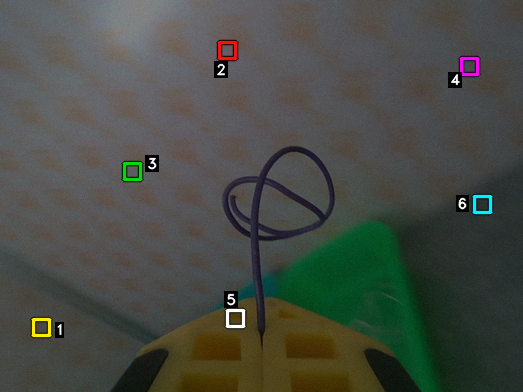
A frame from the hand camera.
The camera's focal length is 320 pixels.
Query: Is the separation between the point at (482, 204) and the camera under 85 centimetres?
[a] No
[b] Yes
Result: b
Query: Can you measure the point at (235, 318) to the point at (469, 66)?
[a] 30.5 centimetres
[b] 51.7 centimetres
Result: b
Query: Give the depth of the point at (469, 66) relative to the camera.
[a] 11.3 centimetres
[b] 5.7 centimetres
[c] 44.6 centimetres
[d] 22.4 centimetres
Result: c
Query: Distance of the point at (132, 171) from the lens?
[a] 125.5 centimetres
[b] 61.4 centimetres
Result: b
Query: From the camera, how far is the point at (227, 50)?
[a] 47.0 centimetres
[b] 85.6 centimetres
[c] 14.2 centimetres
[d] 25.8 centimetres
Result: a
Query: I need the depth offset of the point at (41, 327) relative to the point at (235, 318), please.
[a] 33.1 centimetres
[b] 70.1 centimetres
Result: b
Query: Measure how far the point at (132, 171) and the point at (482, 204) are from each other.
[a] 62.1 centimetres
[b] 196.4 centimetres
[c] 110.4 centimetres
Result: a
